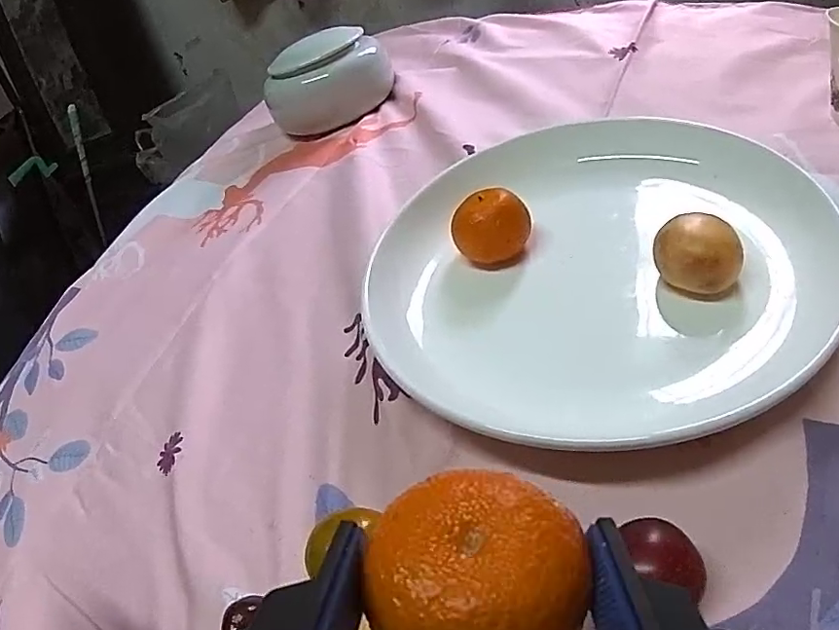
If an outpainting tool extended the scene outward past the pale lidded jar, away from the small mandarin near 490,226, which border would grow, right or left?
Left
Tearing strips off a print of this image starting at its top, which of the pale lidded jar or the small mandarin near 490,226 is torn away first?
The pale lidded jar
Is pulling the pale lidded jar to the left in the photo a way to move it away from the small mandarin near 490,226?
Yes
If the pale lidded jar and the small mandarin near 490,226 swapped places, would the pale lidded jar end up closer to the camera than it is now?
Yes
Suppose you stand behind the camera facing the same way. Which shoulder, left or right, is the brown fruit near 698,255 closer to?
Right
